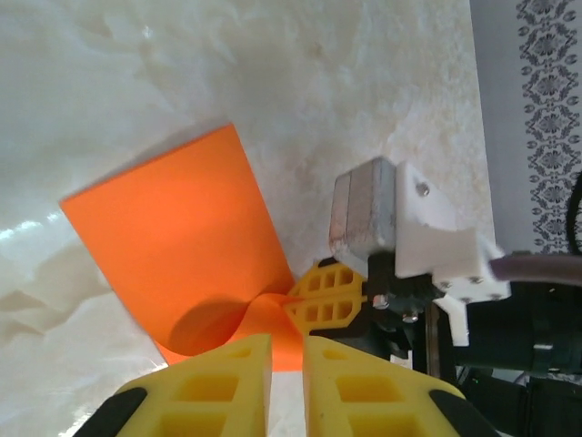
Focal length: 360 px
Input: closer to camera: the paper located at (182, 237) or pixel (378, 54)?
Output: Between the paper located at (182, 237) and pixel (378, 54), the one more in the foreground is the paper located at (182, 237).
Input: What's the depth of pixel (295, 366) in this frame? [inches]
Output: Relative to the camera, pixel (295, 366) sits at a depth of 8.6 in.
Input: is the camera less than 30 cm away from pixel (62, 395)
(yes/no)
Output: yes
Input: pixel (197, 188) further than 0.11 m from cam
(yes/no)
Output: yes
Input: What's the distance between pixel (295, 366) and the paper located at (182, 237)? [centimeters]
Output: The real-world distance between pixel (295, 366) and the paper located at (182, 237) is approximately 10.6 cm.
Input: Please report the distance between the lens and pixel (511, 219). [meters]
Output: Along the camera's viewing axis, pixel (511, 219) is 0.656 m out.
